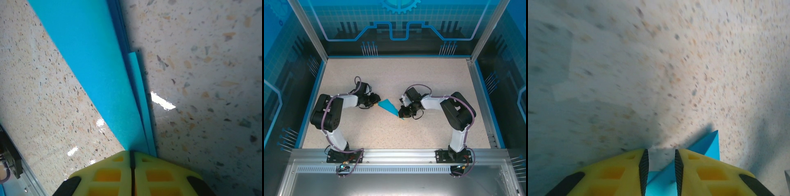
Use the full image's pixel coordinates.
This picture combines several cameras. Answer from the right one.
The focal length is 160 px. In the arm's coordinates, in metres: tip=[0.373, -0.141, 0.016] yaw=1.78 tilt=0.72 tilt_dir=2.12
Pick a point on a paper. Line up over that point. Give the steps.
Paper: pixel (708, 145)
Going straight down, the gripper lands at: (654, 150)
Gap right in the image ≈ 0.044 m
Gap up in the image ≈ -0.008 m (measured in the arm's xy plane; from this camera angle, the point appears above the landing spot)
Image right, in the arm's axes = (cos(yaw), sin(yaw)) = (cos(1.78), sin(1.78)) = (-0.208, 0.978)
Image up, in the arm's axes = (-sin(yaw), cos(yaw)) = (-0.978, -0.208)
Move = gap right × image right + gap up × image up = 0.044 × (-0.208, 0.978) + (-0.008) × (-0.978, -0.208) = (-0.001, 0.045) m
New position = tip + move = (0.373, -0.141) + (-0.001, 0.045) = (0.372, -0.096) m
Distance to move = √((-0.001)² + 0.045²) = 0.045 m
Already lined up (within 0.02 m)? 0.045 ≥ 0.02, so no
